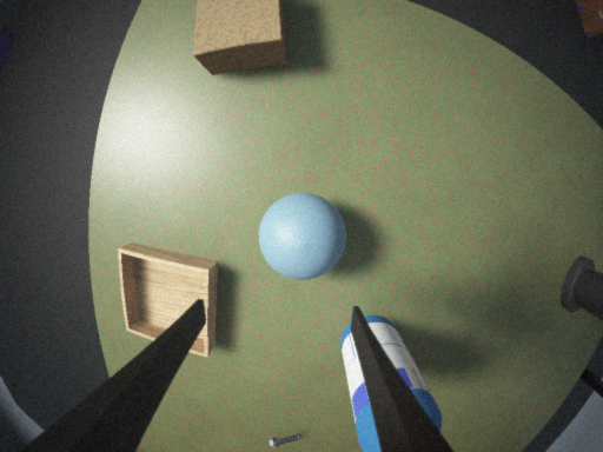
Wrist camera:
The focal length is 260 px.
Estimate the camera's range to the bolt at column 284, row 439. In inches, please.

Somewhere near 10.7 in.

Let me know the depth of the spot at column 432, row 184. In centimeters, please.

Approximately 22.0 cm.

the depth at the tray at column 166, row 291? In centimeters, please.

Approximately 24.2 cm.

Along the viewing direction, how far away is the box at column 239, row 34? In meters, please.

Roughly 0.158 m from the viewpoint.

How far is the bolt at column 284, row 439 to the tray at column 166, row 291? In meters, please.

They're about 0.261 m apart.

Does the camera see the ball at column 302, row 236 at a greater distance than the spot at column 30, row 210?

no

